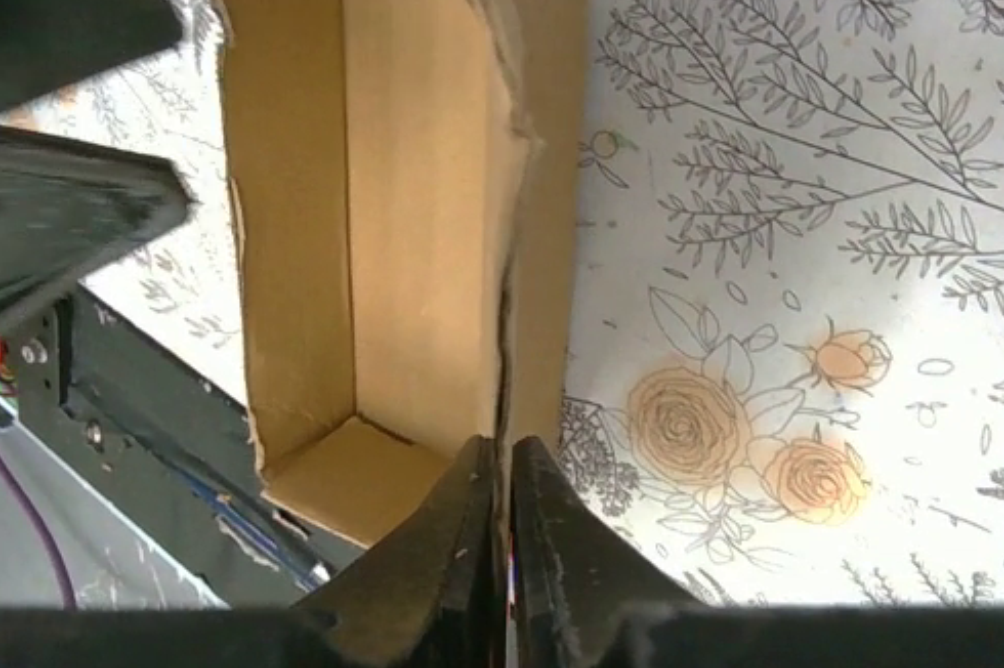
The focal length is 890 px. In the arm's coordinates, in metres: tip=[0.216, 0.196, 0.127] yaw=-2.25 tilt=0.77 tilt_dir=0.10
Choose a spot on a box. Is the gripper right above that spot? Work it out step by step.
Box: pixel (365, 97)
Spot straight below the gripper: (762, 277)
Gap right in the picture: about -0.132 m
Gap up in the picture: about 0.043 m
Picture right, in the arm's axes = (cos(yaw), sin(yaw)) = (cos(-2.25), sin(-2.25)) = (-0.628, -0.778)
Picture up, in the arm's axes = (-sin(yaw), cos(yaw)) = (0.778, -0.628)
Move = gap right * picture right + gap up * picture up = -0.132 * (-0.628, -0.778) + 0.043 * (0.778, -0.628) = (0.116, 0.076) m
Goal = tip + move = (0.216, 0.196) + (0.116, 0.076) = (0.332, 0.272) m
Distance to move = sqrt(0.116^2 + 0.076^2) = 0.139 m
Lined up (within 0.02 m)? 0.139 >= 0.02, so no
